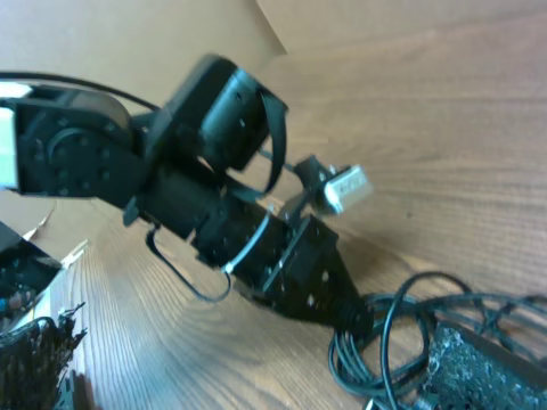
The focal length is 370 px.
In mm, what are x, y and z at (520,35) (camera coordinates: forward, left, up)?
(463, -299, 206)

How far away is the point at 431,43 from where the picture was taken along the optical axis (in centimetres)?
57.0

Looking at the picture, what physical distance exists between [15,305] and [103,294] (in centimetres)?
300.9

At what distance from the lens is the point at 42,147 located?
0.660 ft

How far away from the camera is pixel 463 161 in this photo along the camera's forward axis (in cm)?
38.1

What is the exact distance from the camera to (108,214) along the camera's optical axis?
86.5 cm

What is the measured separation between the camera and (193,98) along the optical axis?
0.233 meters

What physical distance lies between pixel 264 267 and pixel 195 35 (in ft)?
2.621

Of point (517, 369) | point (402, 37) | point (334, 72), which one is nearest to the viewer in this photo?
point (517, 369)

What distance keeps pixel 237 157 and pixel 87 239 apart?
73.8 cm

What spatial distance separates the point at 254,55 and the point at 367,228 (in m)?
0.741

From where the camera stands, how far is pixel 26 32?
70.6cm

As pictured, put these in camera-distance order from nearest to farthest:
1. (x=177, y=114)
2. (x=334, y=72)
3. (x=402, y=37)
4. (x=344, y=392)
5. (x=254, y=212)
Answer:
(x=177, y=114) < (x=254, y=212) < (x=344, y=392) < (x=402, y=37) < (x=334, y=72)

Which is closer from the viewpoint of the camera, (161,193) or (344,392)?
(161,193)

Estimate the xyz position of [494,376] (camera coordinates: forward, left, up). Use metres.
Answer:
(0.074, -0.043, -0.033)

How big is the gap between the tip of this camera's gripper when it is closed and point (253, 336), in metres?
0.307

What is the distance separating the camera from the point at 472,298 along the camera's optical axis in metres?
0.287

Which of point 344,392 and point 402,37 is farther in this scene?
point 402,37

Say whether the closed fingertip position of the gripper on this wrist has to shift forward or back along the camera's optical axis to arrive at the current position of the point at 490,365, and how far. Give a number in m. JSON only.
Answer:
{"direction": "back", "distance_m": 0.020}

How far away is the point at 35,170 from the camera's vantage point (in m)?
0.205

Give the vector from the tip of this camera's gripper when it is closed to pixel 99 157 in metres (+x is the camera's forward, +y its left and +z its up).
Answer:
(0.116, 0.096, 0.062)

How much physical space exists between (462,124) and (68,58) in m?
0.759

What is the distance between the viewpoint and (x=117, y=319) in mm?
554

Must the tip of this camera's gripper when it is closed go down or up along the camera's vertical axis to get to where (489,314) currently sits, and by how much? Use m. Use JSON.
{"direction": "down", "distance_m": 0.044}

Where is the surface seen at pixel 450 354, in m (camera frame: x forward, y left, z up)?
(0.089, -0.041, -0.035)

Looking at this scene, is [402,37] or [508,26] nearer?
[508,26]

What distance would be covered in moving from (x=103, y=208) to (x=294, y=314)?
2.390 ft
